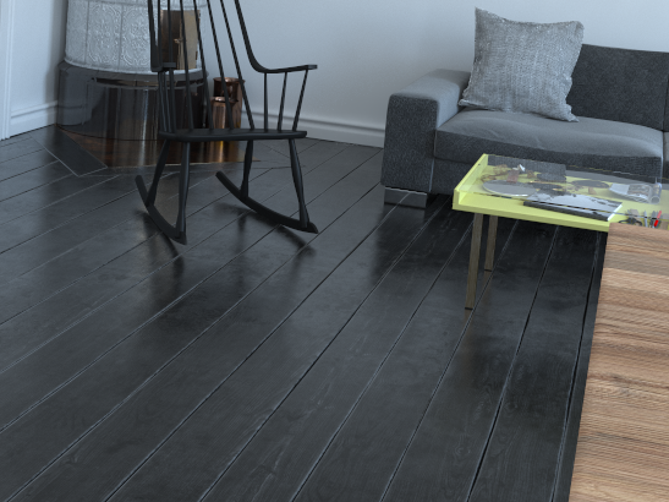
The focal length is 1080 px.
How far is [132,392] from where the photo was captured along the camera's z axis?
2801 millimetres

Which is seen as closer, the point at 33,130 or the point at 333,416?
the point at 333,416

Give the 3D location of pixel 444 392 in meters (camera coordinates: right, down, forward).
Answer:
(0.29, 0.36, 2.91)

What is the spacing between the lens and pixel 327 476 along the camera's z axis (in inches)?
97.1

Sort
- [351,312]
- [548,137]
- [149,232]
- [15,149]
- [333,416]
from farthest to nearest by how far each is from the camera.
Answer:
[15,149] → [548,137] → [149,232] → [351,312] → [333,416]

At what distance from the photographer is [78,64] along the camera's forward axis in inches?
216

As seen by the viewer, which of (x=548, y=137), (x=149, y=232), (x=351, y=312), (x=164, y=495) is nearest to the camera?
(x=164, y=495)

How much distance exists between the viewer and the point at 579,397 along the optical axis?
9.65 feet

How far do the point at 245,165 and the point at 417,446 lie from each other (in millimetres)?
2017

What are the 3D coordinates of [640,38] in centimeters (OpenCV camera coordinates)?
(155, -106, 529)

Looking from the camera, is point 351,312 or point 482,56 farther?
point 482,56

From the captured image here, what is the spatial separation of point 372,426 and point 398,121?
211cm

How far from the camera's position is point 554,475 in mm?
2528

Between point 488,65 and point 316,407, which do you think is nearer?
point 316,407

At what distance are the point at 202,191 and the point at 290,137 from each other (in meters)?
0.77

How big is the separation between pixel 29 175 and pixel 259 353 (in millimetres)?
2040

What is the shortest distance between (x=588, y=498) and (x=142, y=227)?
330 cm

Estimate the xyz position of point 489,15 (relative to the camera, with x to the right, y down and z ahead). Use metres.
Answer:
(0.73, -1.10, 4.98)

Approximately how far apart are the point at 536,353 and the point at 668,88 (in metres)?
2.26

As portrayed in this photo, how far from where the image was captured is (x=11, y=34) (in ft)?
17.0

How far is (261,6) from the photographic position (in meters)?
5.82

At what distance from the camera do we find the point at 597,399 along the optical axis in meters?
1.18

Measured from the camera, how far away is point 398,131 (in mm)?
4590
